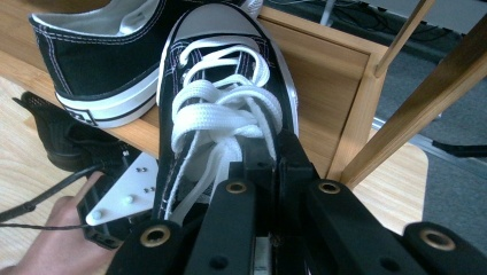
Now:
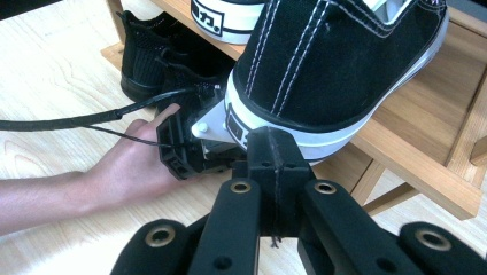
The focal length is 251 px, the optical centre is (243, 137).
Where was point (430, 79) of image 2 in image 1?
[308, 111]
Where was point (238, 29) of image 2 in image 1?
[106, 118]
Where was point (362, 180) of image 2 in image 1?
hidden
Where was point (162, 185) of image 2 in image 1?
[98, 257]
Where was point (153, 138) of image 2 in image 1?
[75, 216]
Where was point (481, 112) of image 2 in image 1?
[350, 136]
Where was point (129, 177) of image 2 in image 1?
[59, 261]
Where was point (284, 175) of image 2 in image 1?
moved
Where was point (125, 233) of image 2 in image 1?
out of view
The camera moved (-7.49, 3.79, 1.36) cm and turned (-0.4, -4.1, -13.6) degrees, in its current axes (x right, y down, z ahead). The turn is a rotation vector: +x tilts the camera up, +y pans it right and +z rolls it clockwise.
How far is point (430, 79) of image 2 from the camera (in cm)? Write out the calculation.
Same point in image 1: (308, 111)
Lens distortion: small
Without the rotation = (308, 111) rotated by (0.4, 4.1, 13.6) degrees = (332, 127)
Disparity in x = 332 - 430 = -98 px
Pixels from centre = 332 - 243 = 89 px
Depth = (focal length * move right - pixels from centre * move ahead) / disparity = (251 * (-7.49) - 89 * 1.36) / (-98) = (-1879.99 - 121.04) / (-98) = -2001.03 / (-98) = 20.4 cm
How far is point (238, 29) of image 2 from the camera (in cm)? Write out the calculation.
Same point in image 1: (106, 118)
Lens distortion: small
Without the rotation = (106, 118) rotated by (0.4, 4.1, 13.6) degrees = (136, 88)
Disparity in x = 136 - 238 = -102 px
Pixels from centre = 136 - 243 = -107 px
Depth = (focal length * move right - pixels from centre * move ahead) / disparity = (251 * (-7.49) - (-107) * 1.36) / (-102) = (-1879.99 - (-145.52)) / (-102) = -1734.47 / (-102) = 17.0 cm
